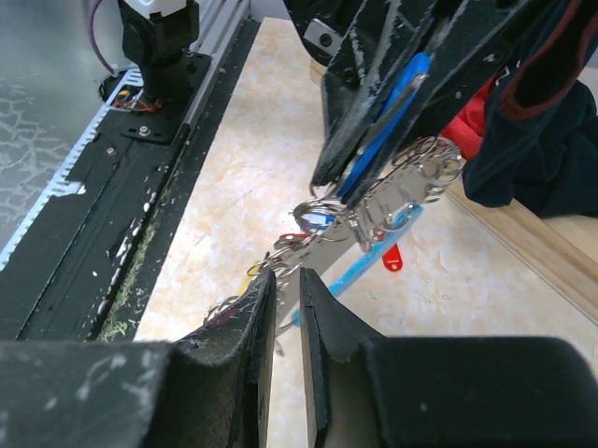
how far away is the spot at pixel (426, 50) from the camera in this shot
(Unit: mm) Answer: The camera is separated from the spot at pixel (426, 50) by 113 millimeters.
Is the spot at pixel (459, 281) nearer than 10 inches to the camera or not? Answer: no
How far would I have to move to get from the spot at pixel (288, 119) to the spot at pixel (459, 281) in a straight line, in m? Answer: Measured in 3D, the distance from the spot at pixel (288, 119) to the spot at pixel (459, 281) is 0.319 meters.
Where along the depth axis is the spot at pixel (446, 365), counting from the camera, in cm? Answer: The distance from the camera to the spot at pixel (446, 365) is 3.5 centimeters.
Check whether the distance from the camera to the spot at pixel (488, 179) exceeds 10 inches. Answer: yes
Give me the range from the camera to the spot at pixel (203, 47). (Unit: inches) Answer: The spot at pixel (203, 47) appears at a camera distance of 24.1 inches.
